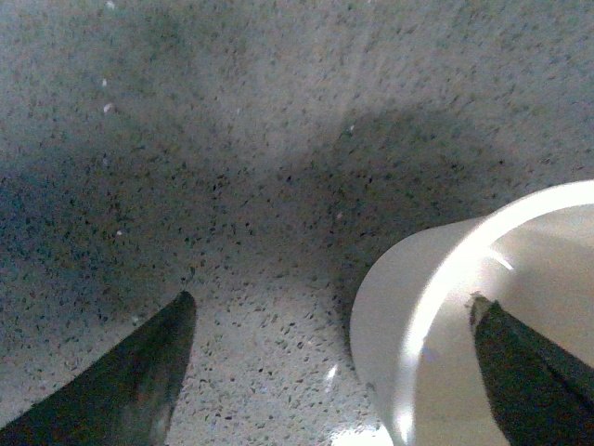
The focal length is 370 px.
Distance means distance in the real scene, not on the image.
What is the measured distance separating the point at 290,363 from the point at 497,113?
147 mm

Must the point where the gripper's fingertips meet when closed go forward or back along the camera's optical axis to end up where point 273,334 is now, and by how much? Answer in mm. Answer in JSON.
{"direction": "forward", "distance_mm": 54}

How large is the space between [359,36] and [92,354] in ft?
0.602

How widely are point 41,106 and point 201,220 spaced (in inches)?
3.51

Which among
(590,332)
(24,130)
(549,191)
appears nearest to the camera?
(549,191)

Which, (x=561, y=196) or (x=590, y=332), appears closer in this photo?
(x=561, y=196)

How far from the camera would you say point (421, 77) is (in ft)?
0.565

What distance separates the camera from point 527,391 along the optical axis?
7.9cm

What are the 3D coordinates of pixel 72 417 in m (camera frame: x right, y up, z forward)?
(-0.036, -0.031, 0.059)

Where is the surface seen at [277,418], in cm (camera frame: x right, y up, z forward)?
(-0.8, -7.8, 15.2)

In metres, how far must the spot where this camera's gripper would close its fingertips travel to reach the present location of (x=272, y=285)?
0.059

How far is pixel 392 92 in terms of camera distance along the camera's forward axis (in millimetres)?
170

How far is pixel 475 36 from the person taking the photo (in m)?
0.177

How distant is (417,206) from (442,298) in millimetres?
92

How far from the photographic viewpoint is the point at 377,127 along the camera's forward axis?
16.8 centimetres

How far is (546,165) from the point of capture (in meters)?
0.170

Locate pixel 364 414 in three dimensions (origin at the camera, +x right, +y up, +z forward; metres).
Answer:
(0.028, -0.078, 0.153)

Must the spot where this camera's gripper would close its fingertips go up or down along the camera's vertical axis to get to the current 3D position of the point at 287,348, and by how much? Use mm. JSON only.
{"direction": "down", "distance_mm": 29}

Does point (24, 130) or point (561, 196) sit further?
point (24, 130)

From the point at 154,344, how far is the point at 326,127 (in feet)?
0.396

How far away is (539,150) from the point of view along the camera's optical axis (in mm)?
171

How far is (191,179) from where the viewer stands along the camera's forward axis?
0.161 metres

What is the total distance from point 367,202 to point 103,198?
0.375 feet

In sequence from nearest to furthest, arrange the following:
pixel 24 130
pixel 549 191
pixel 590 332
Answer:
pixel 549 191, pixel 590 332, pixel 24 130

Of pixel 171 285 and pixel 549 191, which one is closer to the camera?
pixel 549 191

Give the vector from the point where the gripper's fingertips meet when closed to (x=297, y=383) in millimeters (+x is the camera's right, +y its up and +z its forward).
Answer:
(-9, -43, 51)

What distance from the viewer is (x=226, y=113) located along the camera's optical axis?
165 millimetres
